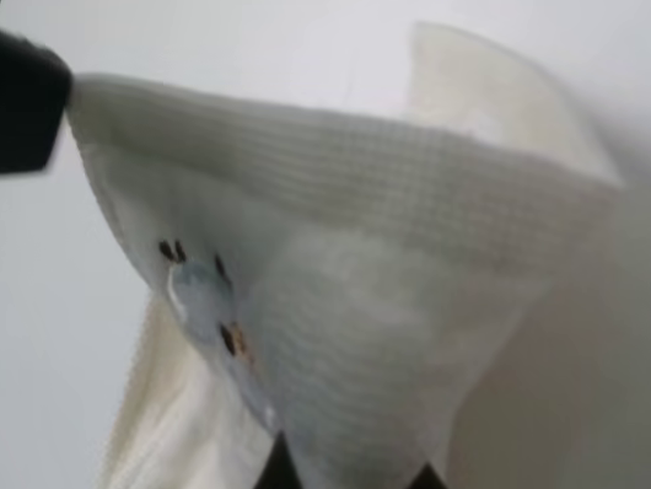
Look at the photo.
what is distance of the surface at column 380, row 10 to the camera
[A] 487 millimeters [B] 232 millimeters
[B]
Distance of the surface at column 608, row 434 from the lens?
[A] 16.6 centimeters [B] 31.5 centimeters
[A]
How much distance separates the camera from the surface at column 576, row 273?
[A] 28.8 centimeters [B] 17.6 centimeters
[B]
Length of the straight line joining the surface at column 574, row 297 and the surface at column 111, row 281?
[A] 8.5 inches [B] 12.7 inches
[A]
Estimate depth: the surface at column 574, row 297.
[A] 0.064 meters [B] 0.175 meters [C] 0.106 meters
[B]
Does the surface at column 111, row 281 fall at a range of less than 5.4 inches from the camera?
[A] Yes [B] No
[B]
